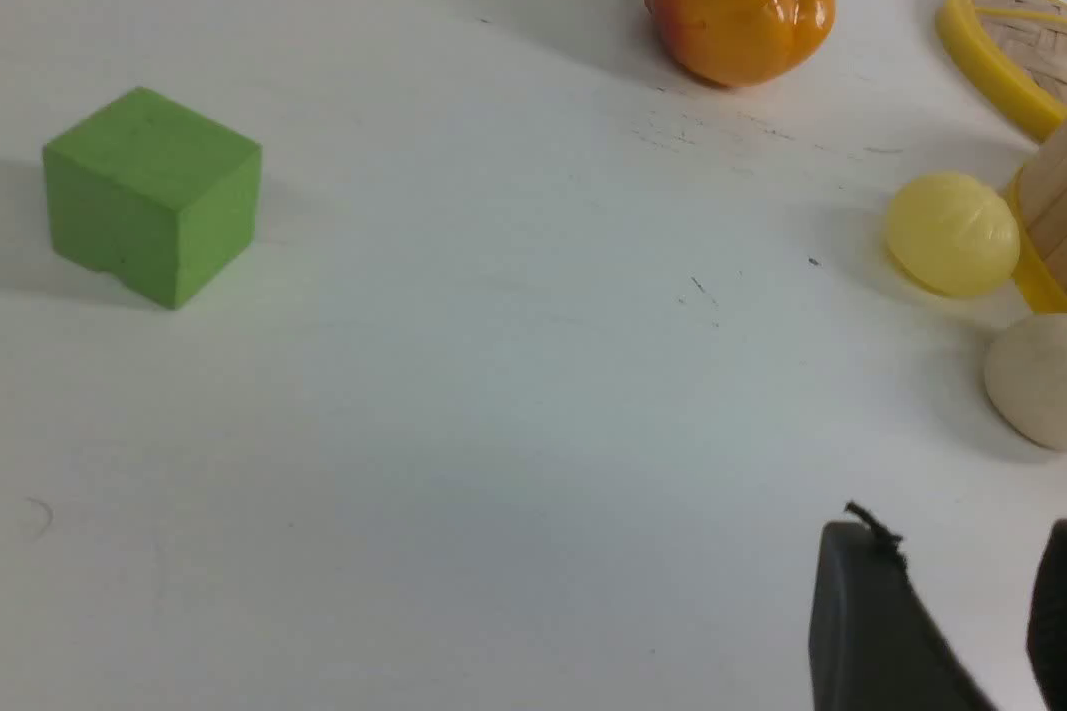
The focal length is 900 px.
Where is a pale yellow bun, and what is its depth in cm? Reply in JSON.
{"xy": [953, 235], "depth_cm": 34.9}
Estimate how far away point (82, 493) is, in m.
0.193
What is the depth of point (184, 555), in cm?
19.2
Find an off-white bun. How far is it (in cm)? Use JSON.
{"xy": [1059, 380], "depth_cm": 31.2}
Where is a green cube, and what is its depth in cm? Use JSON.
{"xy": [151, 194], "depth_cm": 21.0}
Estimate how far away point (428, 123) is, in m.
0.321
